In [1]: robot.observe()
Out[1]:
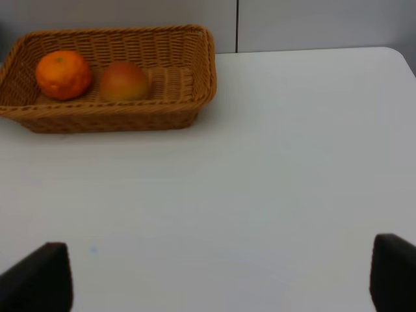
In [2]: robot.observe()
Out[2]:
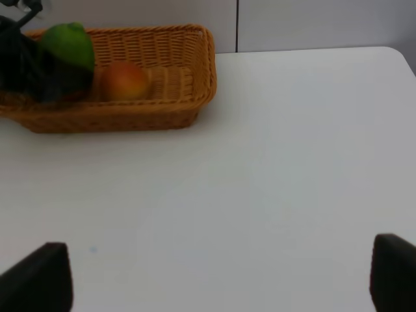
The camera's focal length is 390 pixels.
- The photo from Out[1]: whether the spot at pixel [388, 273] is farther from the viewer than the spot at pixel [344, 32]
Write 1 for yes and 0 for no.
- 0
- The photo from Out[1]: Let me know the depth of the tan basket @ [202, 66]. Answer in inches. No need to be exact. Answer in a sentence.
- It's 22 inches away.
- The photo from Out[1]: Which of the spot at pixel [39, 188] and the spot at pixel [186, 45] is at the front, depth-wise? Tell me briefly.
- Should be the spot at pixel [39, 188].
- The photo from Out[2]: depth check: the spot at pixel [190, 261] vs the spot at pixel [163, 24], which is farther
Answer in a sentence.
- The spot at pixel [163, 24] is further.
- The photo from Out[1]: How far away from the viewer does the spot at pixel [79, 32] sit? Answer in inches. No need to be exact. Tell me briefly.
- Around 22 inches.
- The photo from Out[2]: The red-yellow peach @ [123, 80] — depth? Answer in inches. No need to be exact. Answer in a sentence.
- The camera is 20 inches from the red-yellow peach @ [123, 80].
